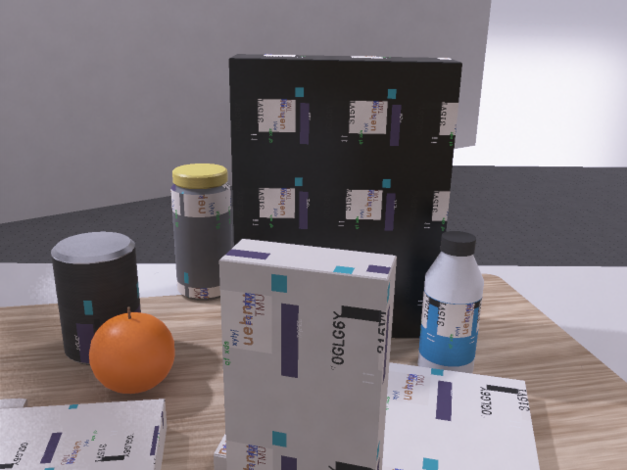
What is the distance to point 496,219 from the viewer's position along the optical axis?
3.742 m

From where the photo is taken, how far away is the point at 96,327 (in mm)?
558

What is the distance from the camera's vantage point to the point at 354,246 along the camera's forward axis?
0.599m

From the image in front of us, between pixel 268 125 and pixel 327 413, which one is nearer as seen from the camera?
pixel 327 413

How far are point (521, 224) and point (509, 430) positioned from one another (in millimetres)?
3380

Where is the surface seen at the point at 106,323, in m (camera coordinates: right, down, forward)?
(-0.177, 0.076, 0.525)

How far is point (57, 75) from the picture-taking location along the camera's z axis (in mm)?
3470

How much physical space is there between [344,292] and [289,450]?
0.364ft

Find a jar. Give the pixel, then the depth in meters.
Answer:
(201,227), 0.672 meters

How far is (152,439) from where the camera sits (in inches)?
17.18

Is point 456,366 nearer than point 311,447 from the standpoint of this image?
No

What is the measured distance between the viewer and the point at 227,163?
4295 mm

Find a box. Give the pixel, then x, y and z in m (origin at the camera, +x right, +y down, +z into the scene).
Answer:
(347,159), at (0.031, -0.071, 0.570)

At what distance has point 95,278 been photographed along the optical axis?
21.36 inches

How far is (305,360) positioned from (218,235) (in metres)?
0.366

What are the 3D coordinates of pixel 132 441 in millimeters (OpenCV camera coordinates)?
(-128, 146, 434)

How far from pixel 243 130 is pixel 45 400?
291 mm

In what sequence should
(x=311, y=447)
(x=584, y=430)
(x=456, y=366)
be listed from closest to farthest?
1. (x=311, y=447)
2. (x=584, y=430)
3. (x=456, y=366)

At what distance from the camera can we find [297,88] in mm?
548
